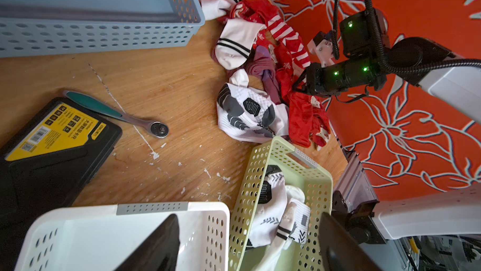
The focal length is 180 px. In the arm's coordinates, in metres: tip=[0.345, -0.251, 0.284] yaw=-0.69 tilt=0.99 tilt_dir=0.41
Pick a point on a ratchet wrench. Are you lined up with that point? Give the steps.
Ratchet wrench: pixel (119, 115)
Spot straight below the gripper: (172, 206)
Error right in the picture ≈ -0.083 m
Error up in the picture ≈ 0.124 m
Picture right, in the arm's axes = (cos(yaw), sin(yaw)) = (cos(-0.69), sin(-0.69)) = (0.771, -0.637)
Picture up, in the arm's axes = (-sin(yaw), cos(yaw)) = (0.637, 0.771)
Move = error right × picture right + error up × picture up = -0.083 × (0.771, -0.637) + 0.124 × (0.637, 0.771) = (0.015, 0.148) m
Goal = tip + move = (0.345, -0.251) + (0.015, 0.148) = (0.360, -0.103) m
Length of the move = √(0.015² + 0.148²) = 0.149 m
Lined up (within 0.02 m)? 0.149 ≥ 0.02, so no
